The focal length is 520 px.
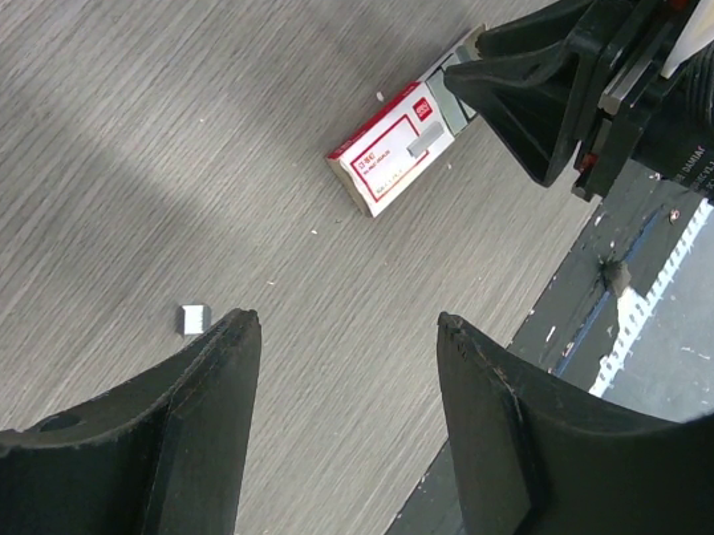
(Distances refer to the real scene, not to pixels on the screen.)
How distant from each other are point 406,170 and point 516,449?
0.217 metres

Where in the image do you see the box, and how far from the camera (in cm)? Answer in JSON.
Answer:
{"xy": [397, 158], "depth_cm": 27.6}

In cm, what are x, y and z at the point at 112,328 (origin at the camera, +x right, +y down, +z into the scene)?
(-11.0, 2.7, 23.3)

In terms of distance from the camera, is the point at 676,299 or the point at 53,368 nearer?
the point at 53,368

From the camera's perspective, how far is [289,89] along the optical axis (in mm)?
252

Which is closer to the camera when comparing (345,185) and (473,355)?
(473,355)

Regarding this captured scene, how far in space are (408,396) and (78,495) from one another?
0.946 ft

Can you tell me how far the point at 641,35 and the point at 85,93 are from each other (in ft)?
0.681

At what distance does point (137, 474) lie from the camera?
0.067 meters

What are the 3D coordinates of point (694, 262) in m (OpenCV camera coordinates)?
(0.308, -0.005, 0.470)

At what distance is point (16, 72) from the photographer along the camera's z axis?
7.77 inches

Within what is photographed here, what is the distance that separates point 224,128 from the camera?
241 mm

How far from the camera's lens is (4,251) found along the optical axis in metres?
0.207

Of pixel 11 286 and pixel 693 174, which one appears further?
pixel 11 286

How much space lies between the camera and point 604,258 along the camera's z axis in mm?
402

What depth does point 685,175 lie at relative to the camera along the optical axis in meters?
0.193

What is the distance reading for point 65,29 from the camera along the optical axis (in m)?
0.202

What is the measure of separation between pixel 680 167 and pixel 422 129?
128 mm
